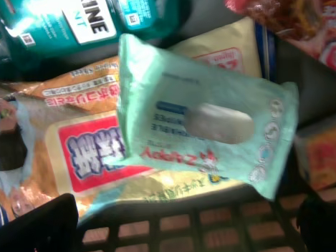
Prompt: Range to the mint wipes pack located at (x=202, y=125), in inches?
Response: Its depth is about 5.7 in.

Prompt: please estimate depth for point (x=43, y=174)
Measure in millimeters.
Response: Somewhere near 150 mm.

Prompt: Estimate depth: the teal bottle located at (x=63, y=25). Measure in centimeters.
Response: Its depth is about 13.8 cm.

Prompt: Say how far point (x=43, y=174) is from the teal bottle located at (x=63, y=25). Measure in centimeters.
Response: Straight line: 9.1 cm.

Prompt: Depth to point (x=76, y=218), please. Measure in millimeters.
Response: 102 mm.

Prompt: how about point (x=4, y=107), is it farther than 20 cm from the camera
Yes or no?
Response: No.

